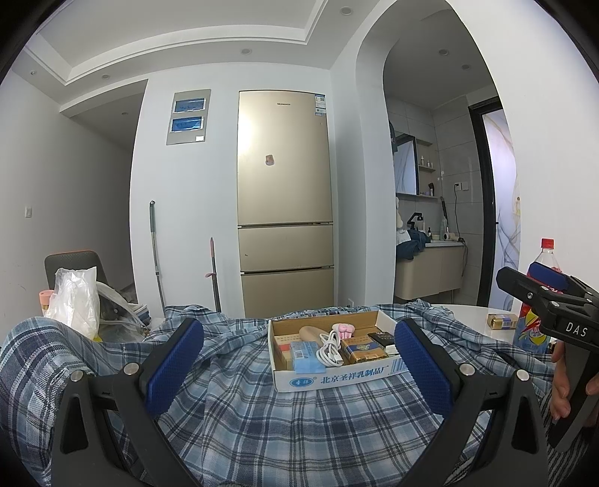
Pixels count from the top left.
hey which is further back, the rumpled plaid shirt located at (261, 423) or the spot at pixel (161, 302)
spot at pixel (161, 302)
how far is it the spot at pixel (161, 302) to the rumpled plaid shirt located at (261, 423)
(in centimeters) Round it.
174
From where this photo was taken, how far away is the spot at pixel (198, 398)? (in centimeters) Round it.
25
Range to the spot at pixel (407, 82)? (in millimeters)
1549
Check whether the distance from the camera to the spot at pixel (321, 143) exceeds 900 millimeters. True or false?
True
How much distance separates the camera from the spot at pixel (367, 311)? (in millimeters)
511
